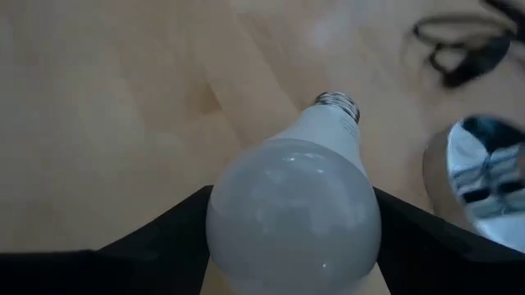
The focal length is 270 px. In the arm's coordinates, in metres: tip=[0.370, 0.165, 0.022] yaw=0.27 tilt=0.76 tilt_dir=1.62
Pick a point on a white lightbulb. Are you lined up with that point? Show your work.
White lightbulb: at (291, 216)
Where the gripper would land if it went straight down: (289, 193)
Offset right in the image ~ -0.010 m
Offset up in the image ~ -0.014 m
Image right, in the arm's axes = (cos(yaw), sin(yaw)) = (cos(0.27), sin(0.27)) = (0.964, 0.267)
Image up, in the arm's axes = (-sin(yaw), cos(yaw)) = (-0.267, 0.964)
Move = offset right * image right + offset up * image up = -0.010 * (0.964, 0.267) + (-0.014) * (-0.267, 0.964) = (-0.006, -0.016) m
Goal = tip + move = (0.370, 0.165) + (-0.006, -0.016) = (0.364, 0.149) m
Distance to move = sqrt((-0.006)**2 + (-0.016)**2) = 0.017 m
Lined up (within 0.02 m)? 0.017 < 0.02, so yes
